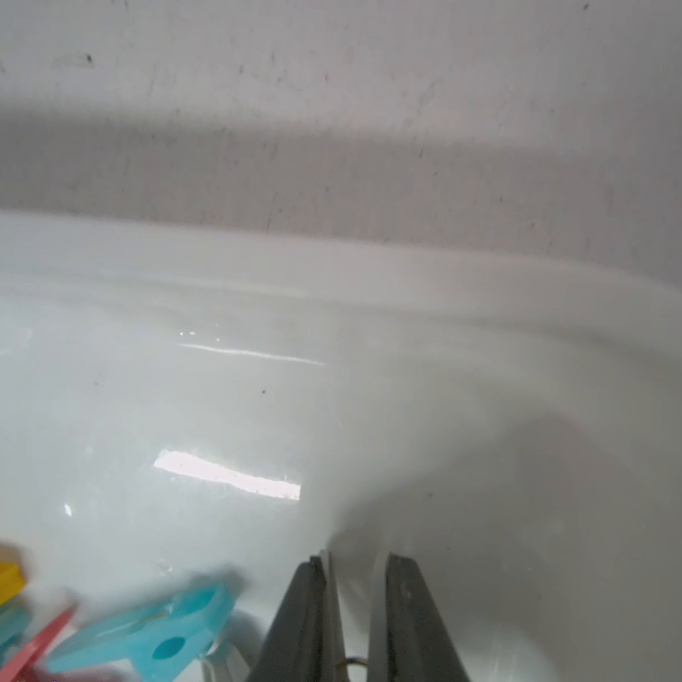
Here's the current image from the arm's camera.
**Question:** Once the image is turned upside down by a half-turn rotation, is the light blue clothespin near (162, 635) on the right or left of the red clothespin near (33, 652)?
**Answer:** left

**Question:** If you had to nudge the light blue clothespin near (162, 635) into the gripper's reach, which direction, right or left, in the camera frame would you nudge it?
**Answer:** right

